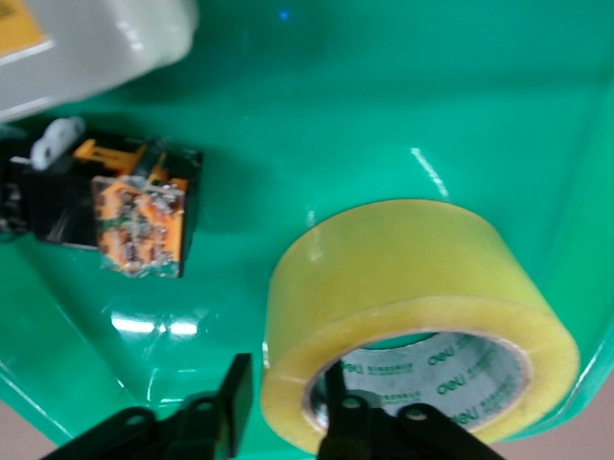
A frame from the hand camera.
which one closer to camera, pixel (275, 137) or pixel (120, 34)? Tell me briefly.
Pixel (120, 34) is closest.
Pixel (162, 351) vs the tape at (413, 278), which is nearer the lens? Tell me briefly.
Looks like the tape at (413, 278).
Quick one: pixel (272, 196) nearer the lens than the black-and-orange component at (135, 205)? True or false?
false
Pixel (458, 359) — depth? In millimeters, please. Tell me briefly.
Somewhere near 165 mm.
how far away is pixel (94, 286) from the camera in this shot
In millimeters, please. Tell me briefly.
Roughly 157 mm.
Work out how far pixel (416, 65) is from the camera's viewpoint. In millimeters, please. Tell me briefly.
Its depth is about 108 mm.
